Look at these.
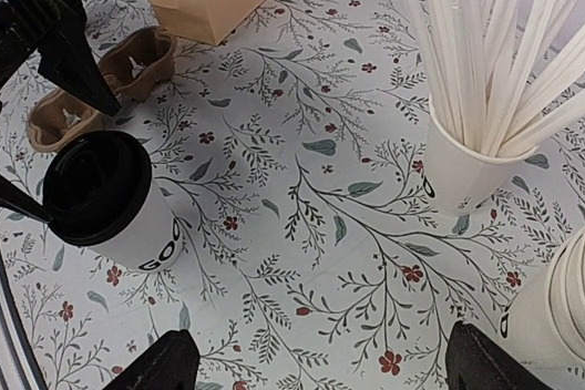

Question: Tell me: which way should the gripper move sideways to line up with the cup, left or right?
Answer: left

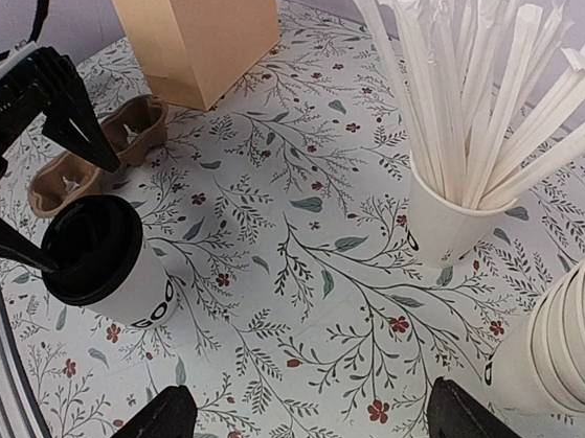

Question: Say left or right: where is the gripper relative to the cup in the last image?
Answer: left

